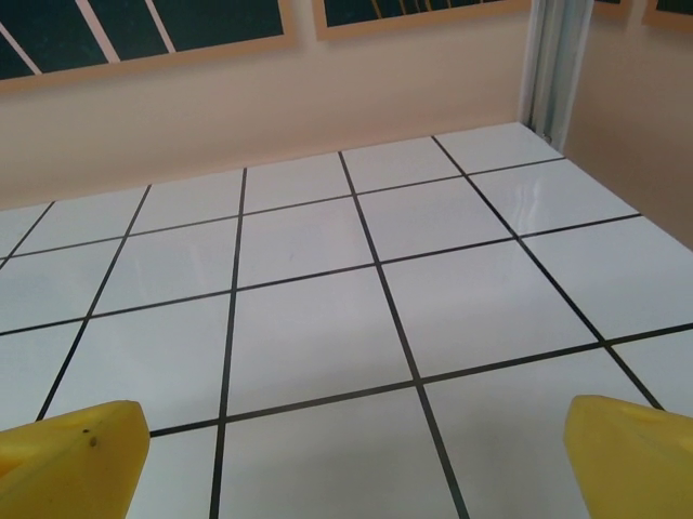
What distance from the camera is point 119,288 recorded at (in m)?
0.306

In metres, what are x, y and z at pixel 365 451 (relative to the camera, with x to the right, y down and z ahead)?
(0.009, 0.084, 0.190)

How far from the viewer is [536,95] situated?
0.459m

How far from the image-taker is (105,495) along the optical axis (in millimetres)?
80

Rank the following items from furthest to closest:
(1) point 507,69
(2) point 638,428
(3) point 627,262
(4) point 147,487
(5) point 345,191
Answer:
(1) point 507,69
(5) point 345,191
(3) point 627,262
(4) point 147,487
(2) point 638,428

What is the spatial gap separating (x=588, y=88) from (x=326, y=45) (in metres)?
0.262

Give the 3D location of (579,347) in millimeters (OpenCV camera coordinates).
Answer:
(121, 43, 220)

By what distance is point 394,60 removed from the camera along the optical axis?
43.6 cm

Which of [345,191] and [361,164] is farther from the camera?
[361,164]

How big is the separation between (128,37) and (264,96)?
0.132 m

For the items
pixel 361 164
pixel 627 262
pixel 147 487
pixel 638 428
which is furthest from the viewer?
pixel 361 164

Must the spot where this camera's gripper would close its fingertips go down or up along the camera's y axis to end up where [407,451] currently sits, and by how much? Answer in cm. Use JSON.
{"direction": "down", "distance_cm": 4.9}

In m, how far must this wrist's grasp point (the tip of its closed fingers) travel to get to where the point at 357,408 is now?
0.121

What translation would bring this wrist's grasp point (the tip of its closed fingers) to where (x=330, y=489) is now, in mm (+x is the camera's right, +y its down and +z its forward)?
(-9, 61, 86)

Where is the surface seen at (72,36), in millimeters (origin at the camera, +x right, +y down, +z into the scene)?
(-249, -208, 385)

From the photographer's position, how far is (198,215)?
14.79 inches

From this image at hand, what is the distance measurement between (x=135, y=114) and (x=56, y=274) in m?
0.188

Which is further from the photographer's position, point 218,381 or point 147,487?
point 218,381

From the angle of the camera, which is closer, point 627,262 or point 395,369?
point 395,369

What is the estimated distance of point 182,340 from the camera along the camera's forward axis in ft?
0.846

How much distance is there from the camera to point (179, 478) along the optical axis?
0.623ft

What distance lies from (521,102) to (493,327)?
1.110ft

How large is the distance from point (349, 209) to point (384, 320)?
131 millimetres

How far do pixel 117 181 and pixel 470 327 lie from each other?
15.94 inches

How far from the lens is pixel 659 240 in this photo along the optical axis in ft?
0.915

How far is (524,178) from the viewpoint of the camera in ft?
1.186

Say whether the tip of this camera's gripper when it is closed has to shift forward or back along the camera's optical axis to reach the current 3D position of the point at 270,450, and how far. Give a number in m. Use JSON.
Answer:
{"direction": "forward", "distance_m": 0.103}
